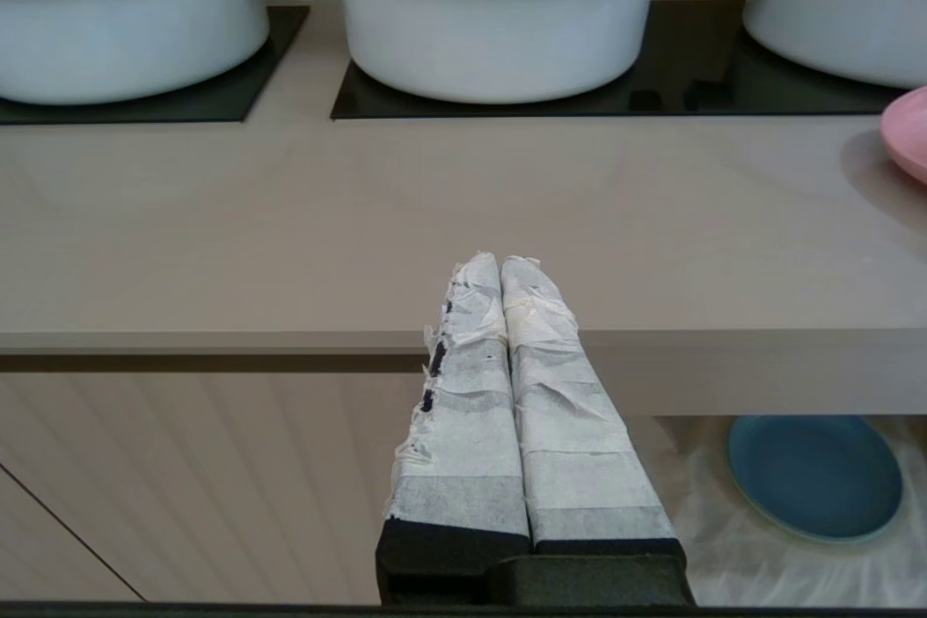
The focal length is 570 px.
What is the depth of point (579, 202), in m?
0.420
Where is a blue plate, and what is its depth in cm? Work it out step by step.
Location: (814, 476)
Endpoints: (734, 479), (902, 479)
Size in pixels = 902 - 734 = 168 px
True size ≈ 19.2 cm
Distance = focal length * true size / size in pixels = 570 * 19.2 / 168 = 65.1 cm
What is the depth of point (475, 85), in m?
0.512
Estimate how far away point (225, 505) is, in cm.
45.4
